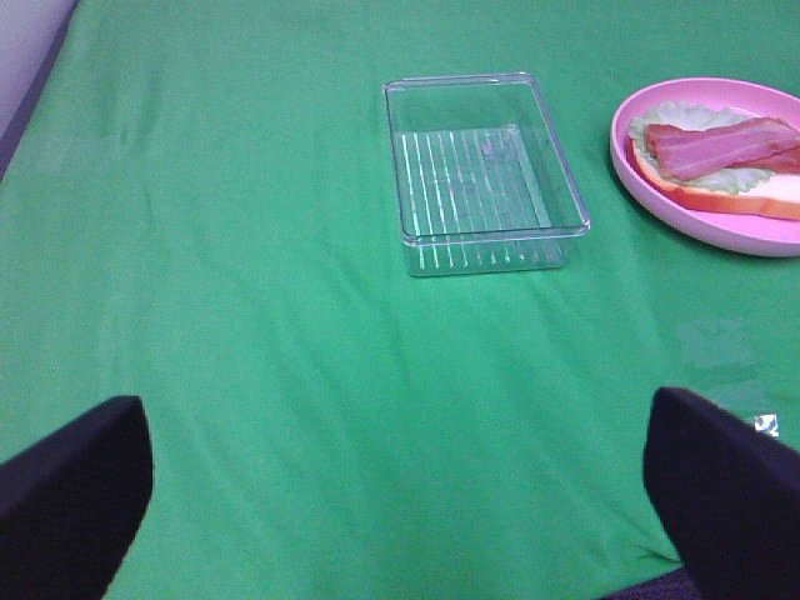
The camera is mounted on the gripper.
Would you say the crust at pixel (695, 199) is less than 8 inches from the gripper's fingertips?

No

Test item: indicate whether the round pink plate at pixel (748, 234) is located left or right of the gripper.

Right

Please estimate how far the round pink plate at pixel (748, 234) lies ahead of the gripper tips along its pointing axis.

32.6 centimetres

